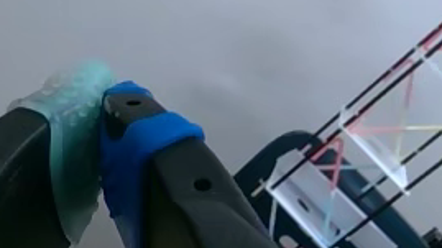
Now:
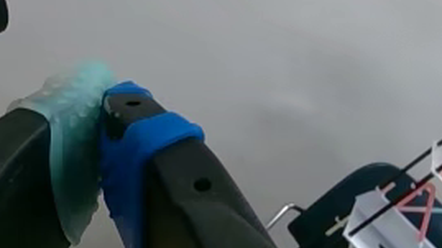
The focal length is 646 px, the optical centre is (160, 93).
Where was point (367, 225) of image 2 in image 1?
[286, 179]
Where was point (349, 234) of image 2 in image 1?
[271, 187]
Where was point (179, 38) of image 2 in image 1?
[112, 20]
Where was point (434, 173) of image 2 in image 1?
[342, 128]
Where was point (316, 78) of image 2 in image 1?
[238, 55]
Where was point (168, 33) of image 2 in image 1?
[101, 15]
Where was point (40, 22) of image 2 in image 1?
out of view
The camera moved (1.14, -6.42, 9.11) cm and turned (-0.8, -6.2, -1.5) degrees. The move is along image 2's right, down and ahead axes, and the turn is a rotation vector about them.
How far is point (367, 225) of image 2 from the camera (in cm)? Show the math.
Same point in image 1: (286, 179)
Lens distortion: small
Corrected for the turn = (286, 179) rotated by (0.8, 6.2, 1.5) degrees = (358, 176)
Shift in y = 176 - 225 = -49 px
Pixels from centre = 176 - 93 = 83 px
Depth = (focal length × move down - pixels from centre × move ahead) / shift = (646 × (-6.42) - 83 × 9.11) / (-49) = (-4147.32 - 756.13) / (-49) = -4903.45 / (-49) = 100.1 cm
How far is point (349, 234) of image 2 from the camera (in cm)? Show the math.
Same point in image 1: (271, 187)
Lens distortion: small
Corrected for the turn = (271, 187) rotated by (0.8, 6.2, 1.5) degrees = (342, 184)
Shift in y = 184 - 234 = -50 px
Pixels from centre = 184 - 93 = 91 px
Depth = (focal length × move down - pixels from centre × move ahead) / shift = (646 × (-6.42) - 91 × 9.11) / (-50) = (-4147.32 - 829.01) / (-50) = -4976.33 / (-50) = 99.5 cm
